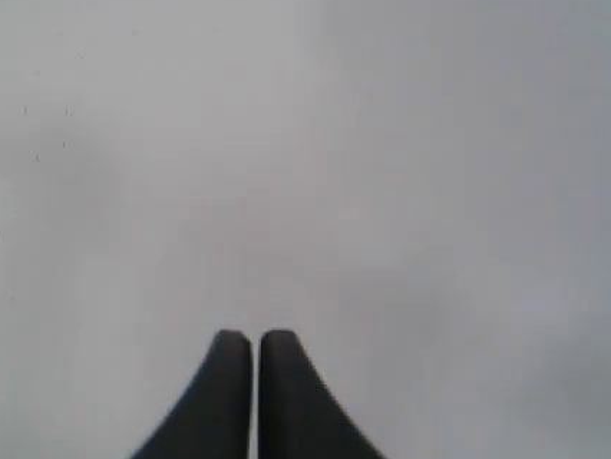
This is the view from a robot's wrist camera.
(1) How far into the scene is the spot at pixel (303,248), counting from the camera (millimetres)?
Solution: 574 millimetres
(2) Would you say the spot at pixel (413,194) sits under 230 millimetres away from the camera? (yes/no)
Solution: no
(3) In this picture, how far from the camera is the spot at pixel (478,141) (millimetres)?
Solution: 542 millimetres
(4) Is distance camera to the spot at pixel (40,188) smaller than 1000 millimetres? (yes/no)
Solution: yes
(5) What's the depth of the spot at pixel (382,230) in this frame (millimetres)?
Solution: 562 millimetres
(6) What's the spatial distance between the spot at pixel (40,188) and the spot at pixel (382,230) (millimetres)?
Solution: 295 millimetres
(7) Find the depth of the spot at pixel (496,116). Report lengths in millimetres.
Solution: 537 millimetres
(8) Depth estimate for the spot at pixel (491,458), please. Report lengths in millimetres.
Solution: 572 millimetres
